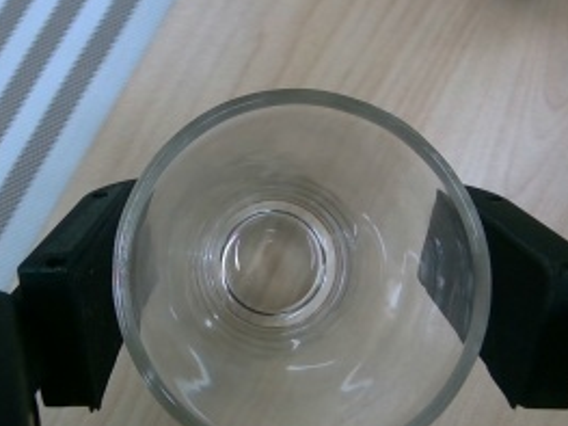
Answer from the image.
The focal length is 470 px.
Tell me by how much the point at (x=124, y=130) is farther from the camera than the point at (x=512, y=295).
roughly 12.1 centimetres
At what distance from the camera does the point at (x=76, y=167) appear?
roughly 20.0 centimetres
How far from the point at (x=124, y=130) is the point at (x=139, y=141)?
roughly 0.9 centimetres
